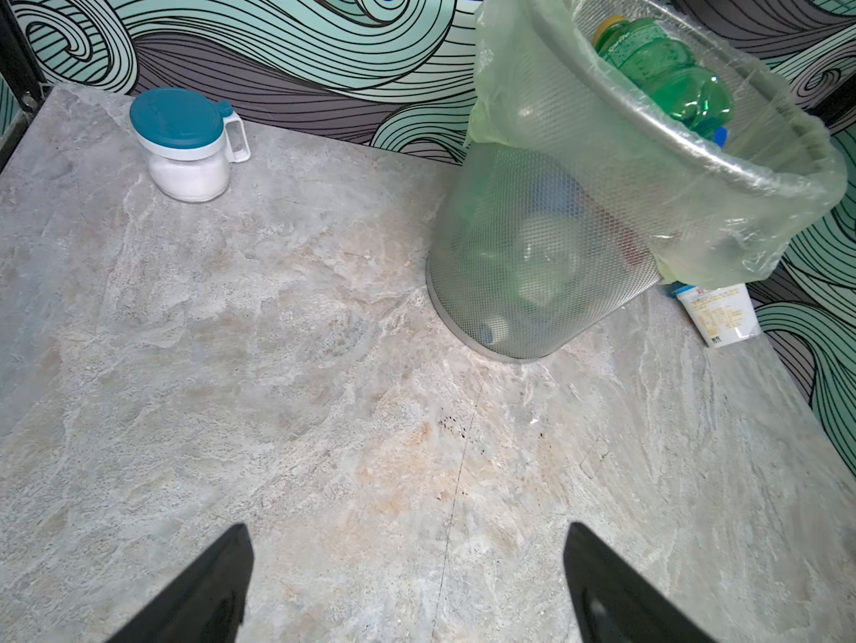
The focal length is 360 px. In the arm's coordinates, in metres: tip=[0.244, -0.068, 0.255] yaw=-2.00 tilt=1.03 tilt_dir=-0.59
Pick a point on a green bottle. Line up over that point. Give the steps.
Green bottle: at (653, 58)
Where the gripper would land: (323, 556)
Offset right in the image: about 0.178 m
Offset up in the image: about 0.285 m
Image right, in the arm's axes = (cos(yaw), sin(yaw)) = (cos(-2.00), sin(-2.00)) = (-0.416, -0.909)
Image up, in the arm's axes = (-sin(yaw), cos(yaw)) = (0.909, -0.416)
Move = offset right * image right + offset up * image up = 0.178 * (-0.416, -0.909) + 0.285 * (0.909, -0.416) = (0.185, -0.280) m
Goal = tip + move = (0.244, -0.068) + (0.185, -0.280) = (0.429, -0.348) m
Length of the move = sqrt(0.185^2 + (-0.280)^2) = 0.336 m
Lined up before moving (within 0.02 m)? 0.336 >= 0.02, so no
